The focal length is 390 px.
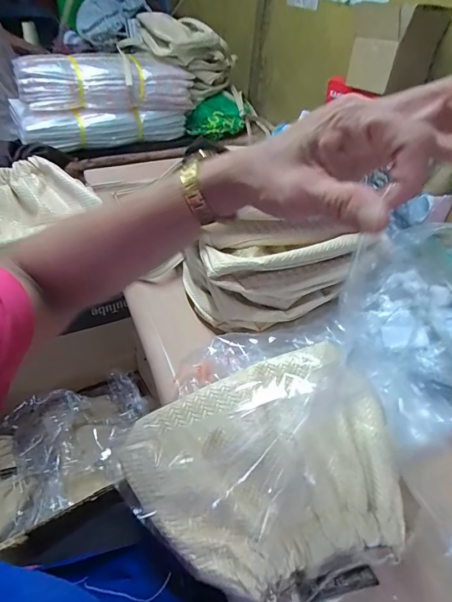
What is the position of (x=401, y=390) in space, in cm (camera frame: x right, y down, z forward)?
(23.8, 12.1, 52.1)

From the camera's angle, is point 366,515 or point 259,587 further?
point 366,515

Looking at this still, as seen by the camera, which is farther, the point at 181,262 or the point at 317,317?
the point at 181,262

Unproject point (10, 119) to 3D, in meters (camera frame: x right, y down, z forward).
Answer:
(-0.729, -0.614, 1.311)

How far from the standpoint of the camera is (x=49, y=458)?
0.833m

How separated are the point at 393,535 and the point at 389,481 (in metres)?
0.051

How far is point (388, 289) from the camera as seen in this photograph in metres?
0.616

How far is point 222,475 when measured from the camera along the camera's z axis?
368 millimetres

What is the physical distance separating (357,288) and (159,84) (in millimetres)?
980

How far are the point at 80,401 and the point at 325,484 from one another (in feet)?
2.303

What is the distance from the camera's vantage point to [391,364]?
533 millimetres

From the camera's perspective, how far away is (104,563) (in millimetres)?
435

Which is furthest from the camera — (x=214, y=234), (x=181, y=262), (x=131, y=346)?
(x=131, y=346)

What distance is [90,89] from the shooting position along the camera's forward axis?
1127mm

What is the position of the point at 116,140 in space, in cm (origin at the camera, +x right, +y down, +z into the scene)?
(-35.5, -51.8, 124.9)

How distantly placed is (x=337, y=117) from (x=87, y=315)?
0.783m

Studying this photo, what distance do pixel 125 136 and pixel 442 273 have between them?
40.97 inches

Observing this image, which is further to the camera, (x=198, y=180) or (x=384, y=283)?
(x=384, y=283)

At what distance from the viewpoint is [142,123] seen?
125.9 centimetres

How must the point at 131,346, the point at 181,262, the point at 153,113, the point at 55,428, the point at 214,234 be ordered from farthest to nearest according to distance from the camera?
the point at 153,113
the point at 131,346
the point at 55,428
the point at 181,262
the point at 214,234

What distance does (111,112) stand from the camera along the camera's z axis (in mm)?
1215

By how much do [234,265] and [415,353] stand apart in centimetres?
28.6

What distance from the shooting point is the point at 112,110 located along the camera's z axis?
120.3cm
